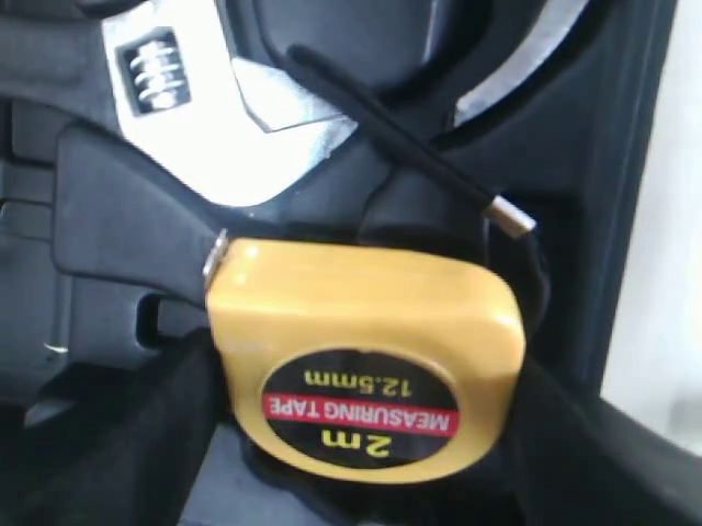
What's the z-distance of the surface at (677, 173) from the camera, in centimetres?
12.8 cm
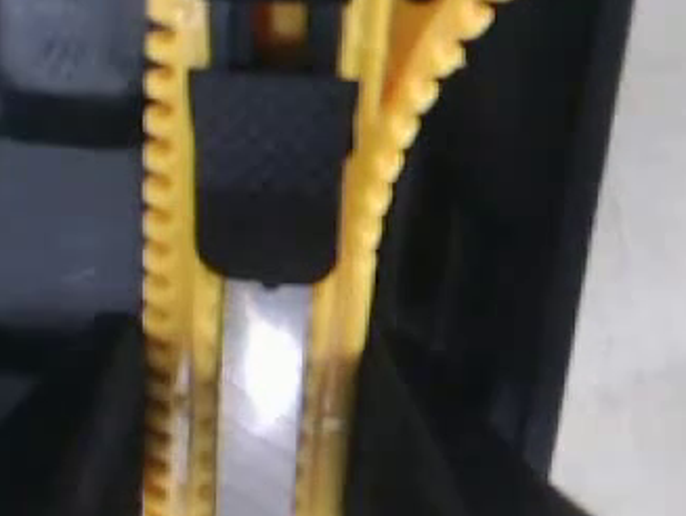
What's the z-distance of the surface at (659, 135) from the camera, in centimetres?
14.5 cm
